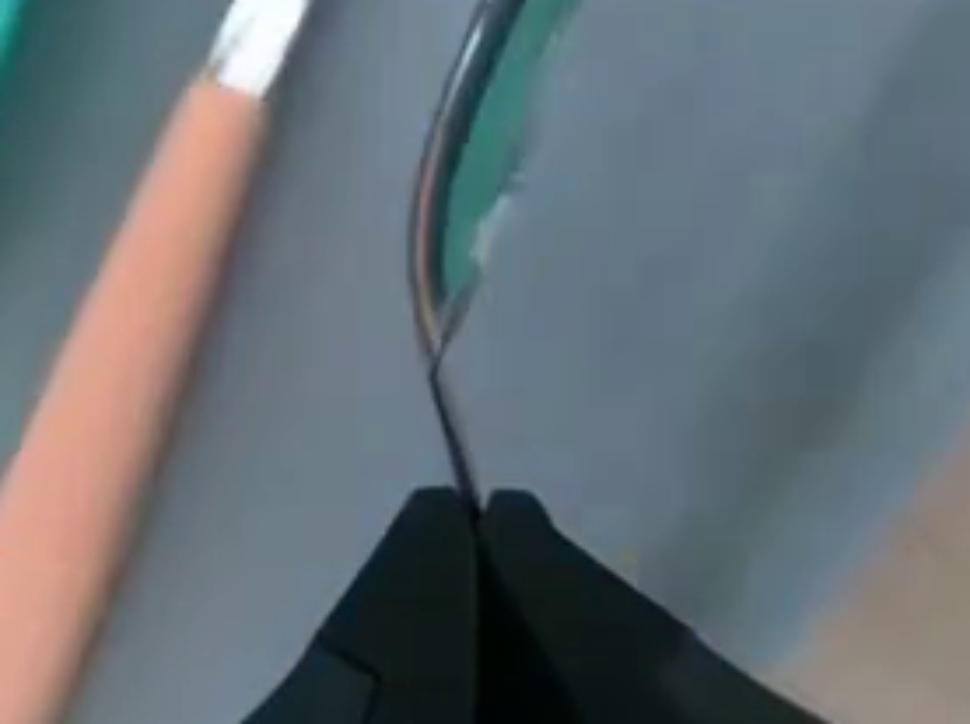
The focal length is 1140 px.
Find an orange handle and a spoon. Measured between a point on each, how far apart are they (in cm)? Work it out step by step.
Orange handle: at (1, 662), depth ~ 15.9 cm
Spoon: at (71, 512), depth ~ 15.4 cm
Offset in the image plane ~ 2.4 cm
Depth offset = 15.9 - 15.4 = 0.5 cm
Total distance = sqrt(offset in the image plane**2 + depth offset**2) = sqrt(2.4**2 + 0.5**2) = 2.5 cm
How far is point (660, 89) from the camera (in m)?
0.135
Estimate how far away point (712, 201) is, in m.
0.136
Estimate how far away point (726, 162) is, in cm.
13.5
